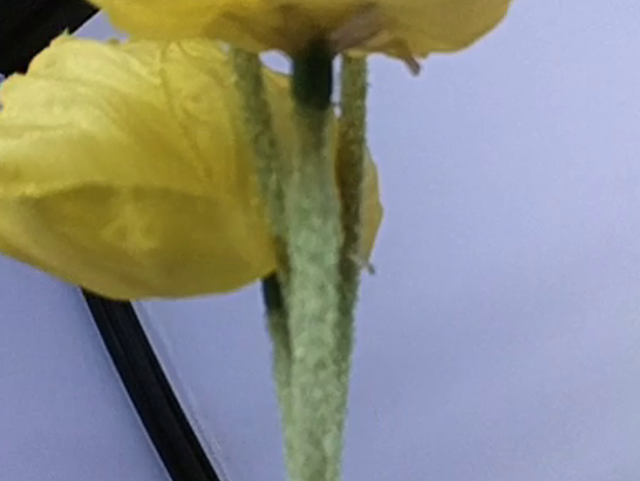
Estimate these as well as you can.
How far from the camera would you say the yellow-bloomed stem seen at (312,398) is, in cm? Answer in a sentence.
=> The estimated depth of the yellow-bloomed stem seen at (312,398) from the camera is 6.3 cm.
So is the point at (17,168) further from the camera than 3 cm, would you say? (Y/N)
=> Y
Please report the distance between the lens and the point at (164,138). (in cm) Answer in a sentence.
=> The range from the camera to the point at (164,138) is 6.8 cm.
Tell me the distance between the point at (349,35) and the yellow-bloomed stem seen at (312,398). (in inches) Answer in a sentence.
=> The segment joining the point at (349,35) and the yellow-bloomed stem seen at (312,398) has a length of 1.6 in.
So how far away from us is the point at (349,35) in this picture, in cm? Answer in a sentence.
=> Along the camera's viewing axis, the point at (349,35) is 6.2 cm out.
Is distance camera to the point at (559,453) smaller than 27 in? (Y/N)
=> Y
